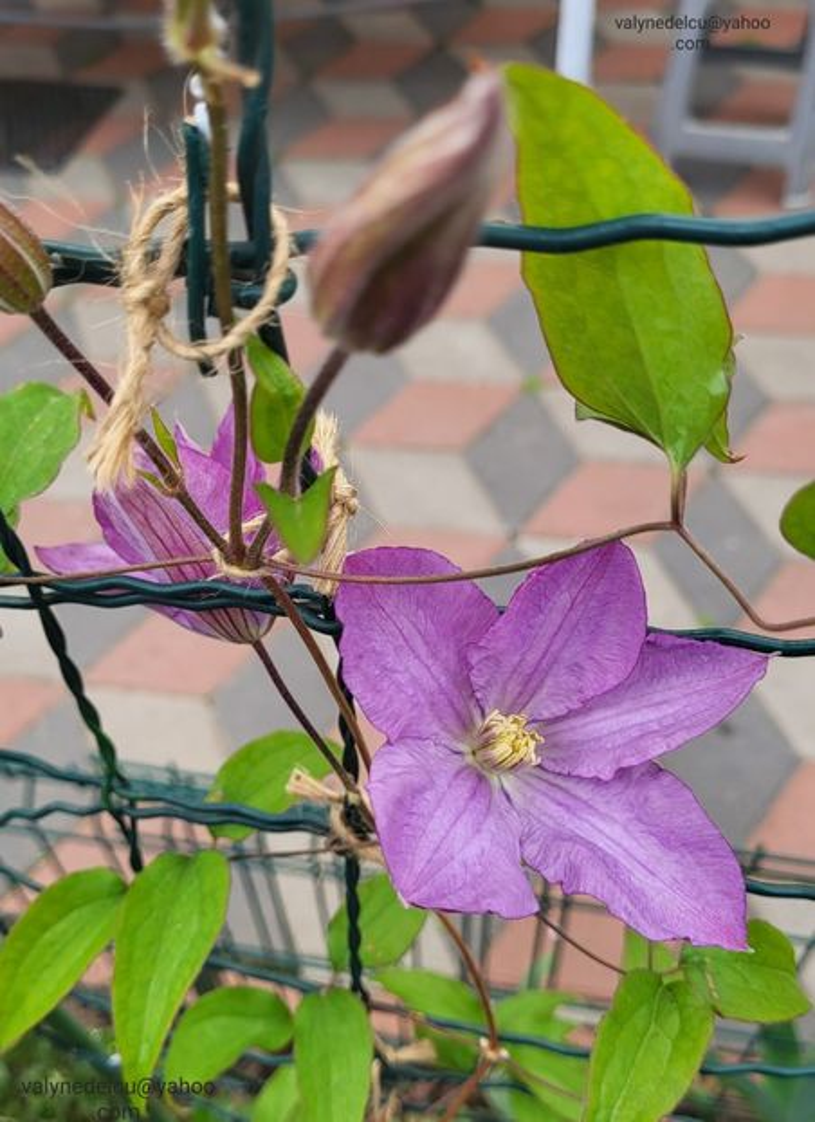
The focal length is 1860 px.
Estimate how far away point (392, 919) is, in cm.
54.8
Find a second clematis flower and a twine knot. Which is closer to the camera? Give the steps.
Second clematis flower: pixel (543, 742), depth: about 41.9 cm
Twine knot: pixel (154, 329), depth: about 35.2 cm
Compare the depths: 35.2 < 41.9
Closer to the camera: twine knot
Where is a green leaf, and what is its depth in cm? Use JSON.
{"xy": [619, 293], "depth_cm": 35.1}
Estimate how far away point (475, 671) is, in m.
0.412
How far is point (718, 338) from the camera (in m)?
0.353
